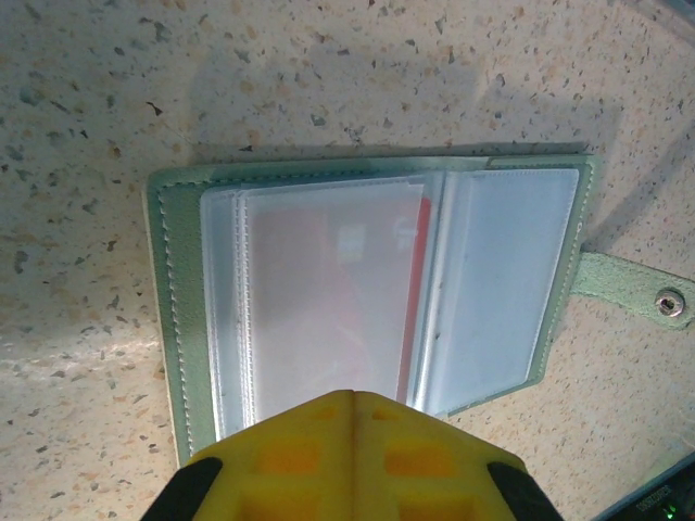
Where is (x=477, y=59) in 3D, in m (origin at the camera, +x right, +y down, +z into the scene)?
(0.039, -0.060, 0.125)

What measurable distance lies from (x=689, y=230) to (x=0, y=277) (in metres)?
0.295

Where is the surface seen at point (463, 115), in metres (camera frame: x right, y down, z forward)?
(0.036, -0.044, 0.130)

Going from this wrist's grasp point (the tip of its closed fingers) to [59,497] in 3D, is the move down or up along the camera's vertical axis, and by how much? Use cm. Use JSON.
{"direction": "down", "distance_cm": 2.9}

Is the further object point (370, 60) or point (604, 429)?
point (604, 429)

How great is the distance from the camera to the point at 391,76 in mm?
114

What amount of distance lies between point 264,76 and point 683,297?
16.8 cm

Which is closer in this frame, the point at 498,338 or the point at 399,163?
the point at 399,163

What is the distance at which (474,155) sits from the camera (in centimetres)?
13.8

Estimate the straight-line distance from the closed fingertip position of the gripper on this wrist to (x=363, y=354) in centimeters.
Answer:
4.4

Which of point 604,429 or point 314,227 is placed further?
point 604,429

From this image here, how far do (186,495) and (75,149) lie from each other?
71 mm

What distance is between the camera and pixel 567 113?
15.1 centimetres

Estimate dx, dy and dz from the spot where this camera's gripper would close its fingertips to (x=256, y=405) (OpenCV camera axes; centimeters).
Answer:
(-2.9, 1.0, 3.6)

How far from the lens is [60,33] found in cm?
7.9

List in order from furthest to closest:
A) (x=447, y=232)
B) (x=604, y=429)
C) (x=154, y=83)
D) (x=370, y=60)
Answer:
(x=604, y=429) > (x=447, y=232) > (x=370, y=60) > (x=154, y=83)

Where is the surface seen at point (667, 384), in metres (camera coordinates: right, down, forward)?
(0.225, 0.088, 0.294)

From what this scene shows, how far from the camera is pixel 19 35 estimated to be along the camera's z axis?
0.251ft

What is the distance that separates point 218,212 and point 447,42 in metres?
0.080

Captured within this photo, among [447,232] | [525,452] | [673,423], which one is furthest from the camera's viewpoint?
[673,423]

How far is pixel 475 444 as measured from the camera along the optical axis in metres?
0.068

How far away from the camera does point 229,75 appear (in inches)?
3.75

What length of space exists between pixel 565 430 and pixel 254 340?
209 millimetres

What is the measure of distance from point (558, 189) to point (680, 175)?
0.102m

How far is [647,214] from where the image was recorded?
0.202 metres

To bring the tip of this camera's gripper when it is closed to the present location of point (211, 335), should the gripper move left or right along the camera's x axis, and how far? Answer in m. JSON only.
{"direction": "left", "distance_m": 0.038}

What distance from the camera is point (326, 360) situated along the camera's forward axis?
13.2 cm
